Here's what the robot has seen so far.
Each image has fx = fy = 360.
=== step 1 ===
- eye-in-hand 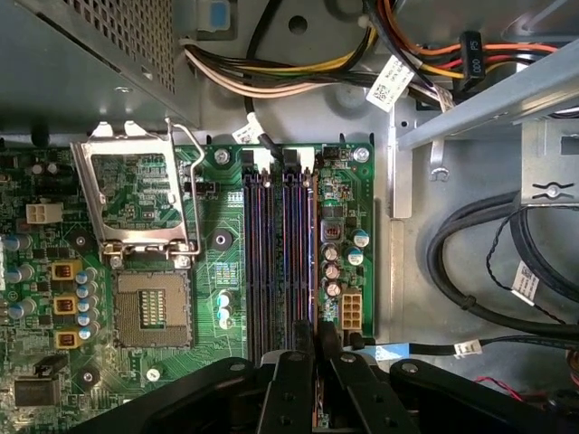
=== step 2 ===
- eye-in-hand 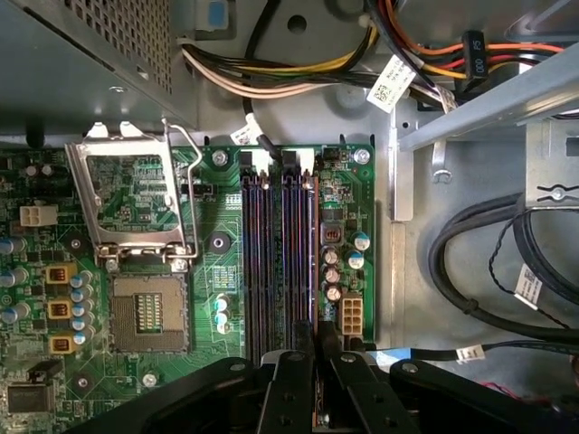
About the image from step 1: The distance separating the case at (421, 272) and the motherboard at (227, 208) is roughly 11 centimetres.
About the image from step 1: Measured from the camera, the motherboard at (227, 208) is 19 centimetres away.
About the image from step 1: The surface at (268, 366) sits 11 centimetres from the camera.
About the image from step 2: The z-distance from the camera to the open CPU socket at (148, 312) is 19 centimetres.
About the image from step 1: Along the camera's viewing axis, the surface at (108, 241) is 18 centimetres out.
